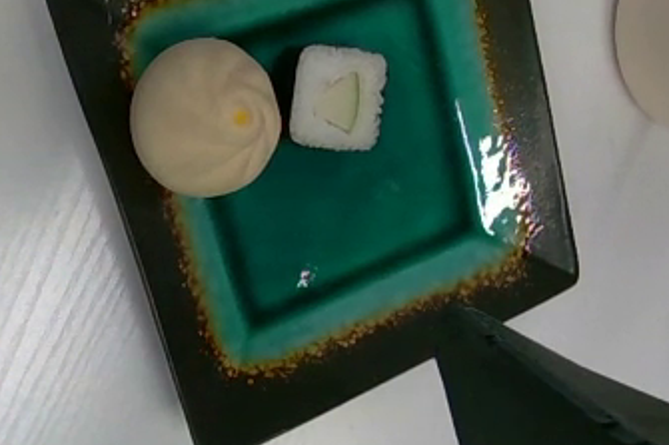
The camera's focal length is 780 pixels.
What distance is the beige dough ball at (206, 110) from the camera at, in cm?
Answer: 27.3 centimeters
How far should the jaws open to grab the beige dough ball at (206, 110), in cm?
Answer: 5.4 centimeters
